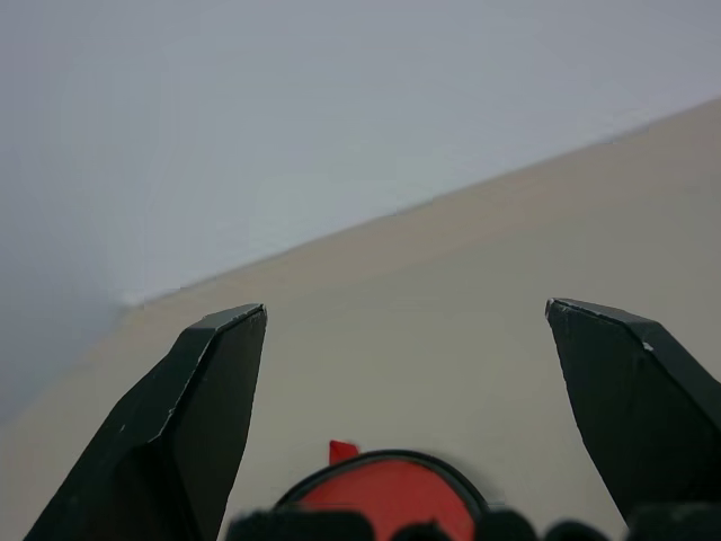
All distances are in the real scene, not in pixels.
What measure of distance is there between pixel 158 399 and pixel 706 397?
0.077 meters

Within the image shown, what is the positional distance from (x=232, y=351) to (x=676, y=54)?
63.1cm

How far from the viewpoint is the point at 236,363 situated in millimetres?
82

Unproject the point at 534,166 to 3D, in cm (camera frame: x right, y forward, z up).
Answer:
(21.4, 52.6, 12.4)

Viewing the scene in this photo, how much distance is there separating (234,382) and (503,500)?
0.175 m

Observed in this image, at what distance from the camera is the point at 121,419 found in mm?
61

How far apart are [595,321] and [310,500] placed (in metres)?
0.210

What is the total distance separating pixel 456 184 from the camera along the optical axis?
615mm

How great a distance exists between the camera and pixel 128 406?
2.46 inches

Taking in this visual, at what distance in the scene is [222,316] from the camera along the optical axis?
91mm

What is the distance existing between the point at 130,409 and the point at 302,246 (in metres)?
0.588

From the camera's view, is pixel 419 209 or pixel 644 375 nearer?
pixel 644 375

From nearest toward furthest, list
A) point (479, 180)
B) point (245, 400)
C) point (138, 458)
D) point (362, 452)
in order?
1. point (138, 458)
2. point (245, 400)
3. point (362, 452)
4. point (479, 180)

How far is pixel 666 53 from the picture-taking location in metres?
0.503

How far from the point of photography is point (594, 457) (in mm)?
82

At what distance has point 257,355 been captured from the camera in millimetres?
98

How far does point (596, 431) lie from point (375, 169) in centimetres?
56.6

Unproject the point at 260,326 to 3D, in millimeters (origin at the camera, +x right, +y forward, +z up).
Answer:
(-22, 103, -13)

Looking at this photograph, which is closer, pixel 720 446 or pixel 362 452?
pixel 720 446

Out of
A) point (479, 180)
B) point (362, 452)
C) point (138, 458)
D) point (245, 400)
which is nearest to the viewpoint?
point (138, 458)

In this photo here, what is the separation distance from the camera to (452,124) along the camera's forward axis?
22.65 inches

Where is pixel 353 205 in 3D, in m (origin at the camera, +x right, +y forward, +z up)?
(-0.002, 0.655, 0.096)

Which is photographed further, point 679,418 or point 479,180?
point 479,180
